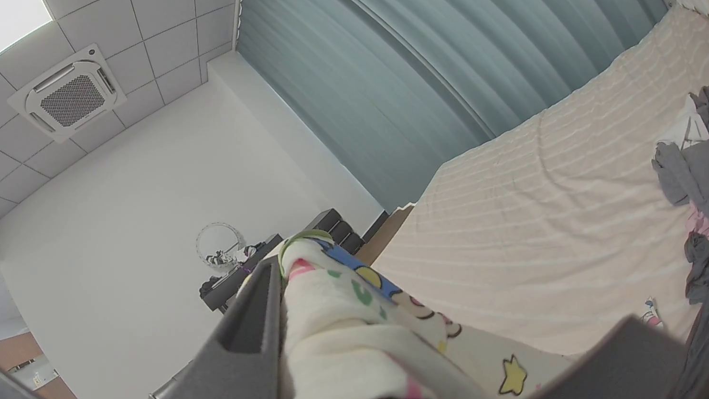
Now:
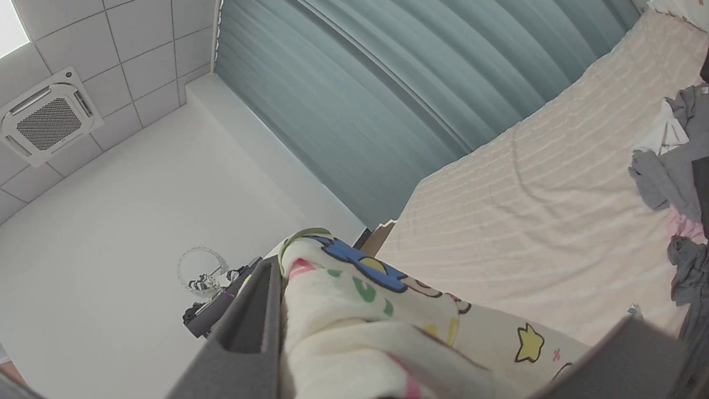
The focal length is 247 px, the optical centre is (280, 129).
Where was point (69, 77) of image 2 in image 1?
[92, 54]
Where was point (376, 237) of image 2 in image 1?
[393, 220]
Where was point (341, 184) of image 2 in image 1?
[361, 165]
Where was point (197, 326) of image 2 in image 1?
[213, 299]
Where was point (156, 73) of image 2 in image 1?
[179, 51]
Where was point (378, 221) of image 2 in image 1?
[396, 205]
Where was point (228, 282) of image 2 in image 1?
[245, 257]
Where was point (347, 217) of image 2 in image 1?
[365, 199]
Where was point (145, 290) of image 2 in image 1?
[164, 263]
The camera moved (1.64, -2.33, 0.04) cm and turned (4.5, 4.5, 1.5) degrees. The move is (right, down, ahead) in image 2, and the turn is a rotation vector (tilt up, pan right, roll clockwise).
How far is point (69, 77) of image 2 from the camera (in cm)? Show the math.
Match in image 1: (92, 54)
Lens distortion: too large to triangulate
Depth ≈ 170.6 cm
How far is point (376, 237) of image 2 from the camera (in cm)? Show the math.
Match in image 1: (393, 220)
Lens distortion: too large to triangulate
Depth ≈ 253.8 cm
